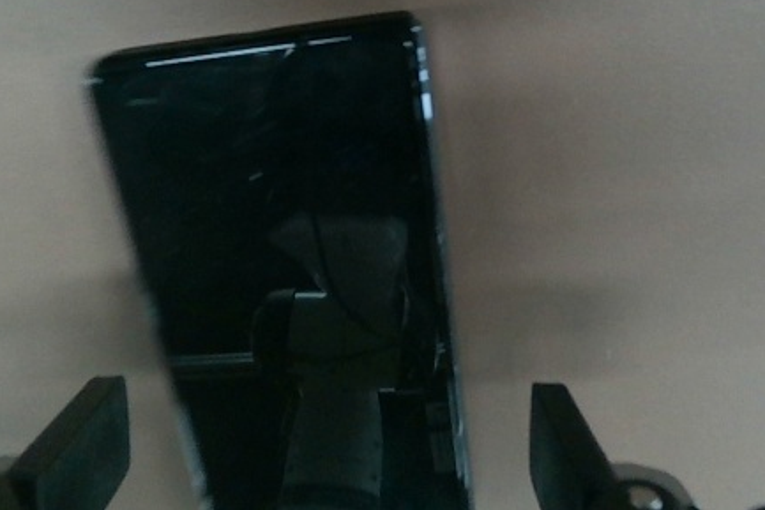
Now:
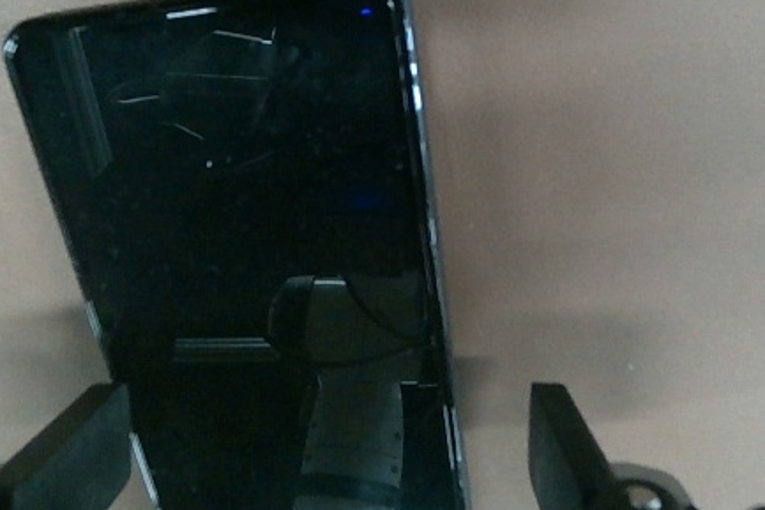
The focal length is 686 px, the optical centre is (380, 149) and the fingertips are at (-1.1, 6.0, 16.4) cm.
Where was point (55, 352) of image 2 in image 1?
[101, 314]
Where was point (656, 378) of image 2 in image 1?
[635, 342]
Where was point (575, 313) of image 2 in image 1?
[557, 281]
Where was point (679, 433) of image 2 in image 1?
[656, 392]
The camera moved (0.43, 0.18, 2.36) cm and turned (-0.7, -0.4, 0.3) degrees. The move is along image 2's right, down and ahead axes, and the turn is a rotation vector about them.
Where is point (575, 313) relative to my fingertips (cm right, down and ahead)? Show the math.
Same point in image 1: (557, 281)
Lens distortion: too large to triangulate
Depth: about 15.1 cm
Right of the camera = (x - centre x) * depth / focal length = (575 - 380) * 15.1 / 686 = 4.3 cm
Down from the camera = (y - centre y) * depth / focal length = (313 - 149) * 15.1 / 686 = 3.6 cm
From the fingertips = (right, down, depth) - fingertips = (4.3, 3.6, 15.1) - (-1.1, 6.0, 16.4) = (5.4, -2.4, -1.3) cm
Between the fingers? no
